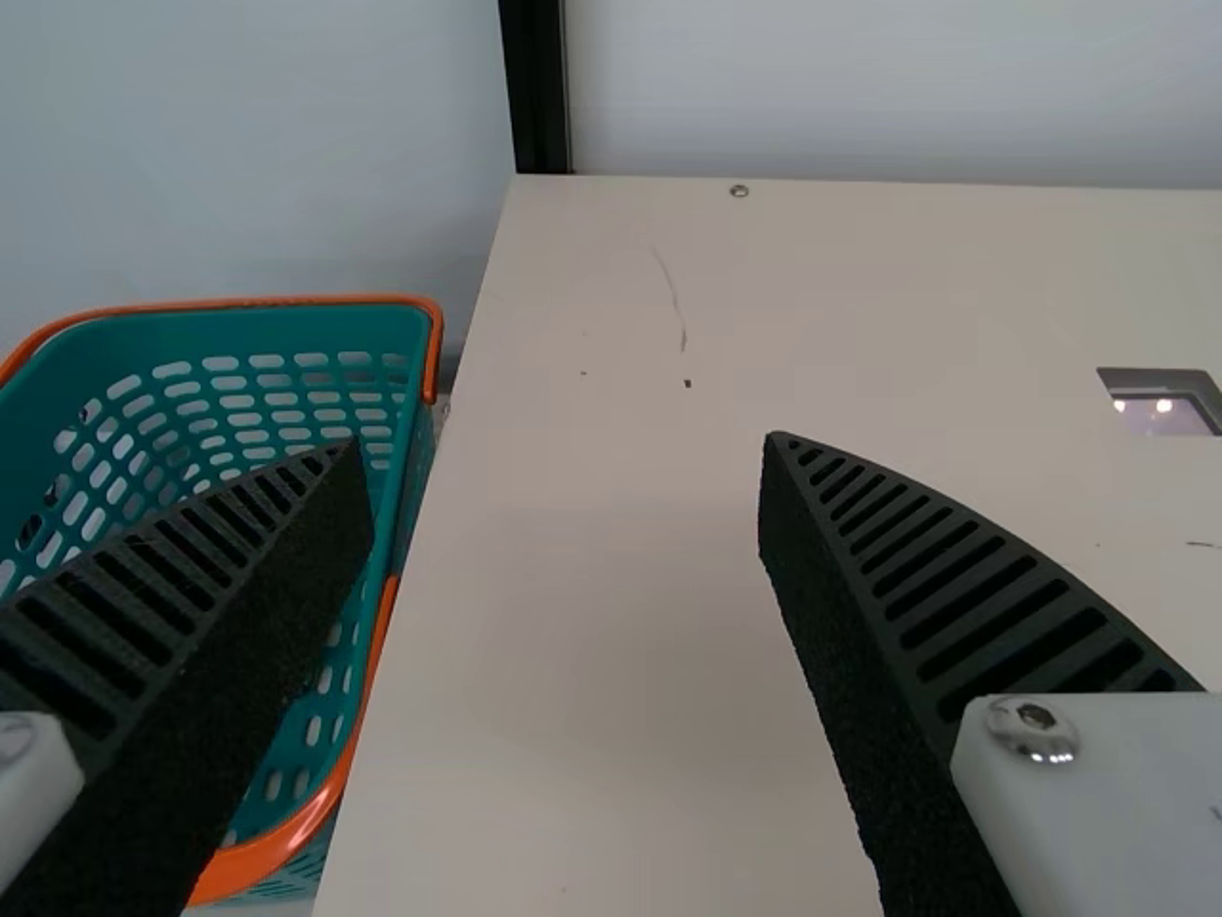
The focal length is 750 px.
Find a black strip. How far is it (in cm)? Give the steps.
Pixel: (524, 52)
Opposite edges: (509, 88), (564, 84)
Span in the image = √((564 − 509)² + (88 − 84)²) = 55 px
Real span ≈ 3.9 cm
Depth = focal length × real span ÷ span in the image = 750 × 3.9 ÷ 55 = 53.2 cm
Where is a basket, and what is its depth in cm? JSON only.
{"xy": [138, 405], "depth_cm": 55.7}
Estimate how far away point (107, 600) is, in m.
0.09
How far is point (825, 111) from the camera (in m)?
0.57
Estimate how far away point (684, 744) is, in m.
0.28
